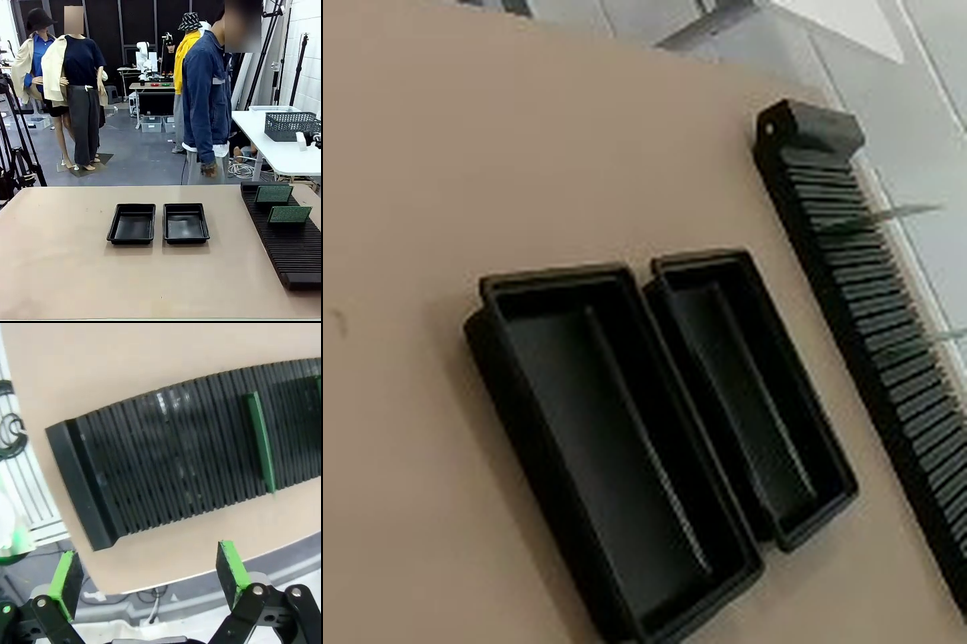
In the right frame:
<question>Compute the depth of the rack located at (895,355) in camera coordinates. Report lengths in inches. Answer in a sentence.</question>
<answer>The rack located at (895,355) has a depth from the camera of 38.5 inches.</answer>
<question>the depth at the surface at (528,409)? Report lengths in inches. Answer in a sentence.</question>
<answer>From the viewpoint of this photo, the surface at (528,409) is 21.1 inches away.</answer>
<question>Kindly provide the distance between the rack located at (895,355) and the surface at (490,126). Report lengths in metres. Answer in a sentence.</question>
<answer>A string stretched from the rack located at (895,355) to the surface at (490,126) would measure 0.468 metres.</answer>
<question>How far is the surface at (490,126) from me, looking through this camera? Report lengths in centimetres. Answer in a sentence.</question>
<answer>Along the camera's viewing axis, the surface at (490,126) is 65.1 centimetres out.</answer>
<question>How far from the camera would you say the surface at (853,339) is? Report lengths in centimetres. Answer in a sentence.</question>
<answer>Seen from the camera, the surface at (853,339) lies at a depth of 93.4 centimetres.</answer>
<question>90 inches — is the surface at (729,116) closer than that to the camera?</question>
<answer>Yep.</answer>
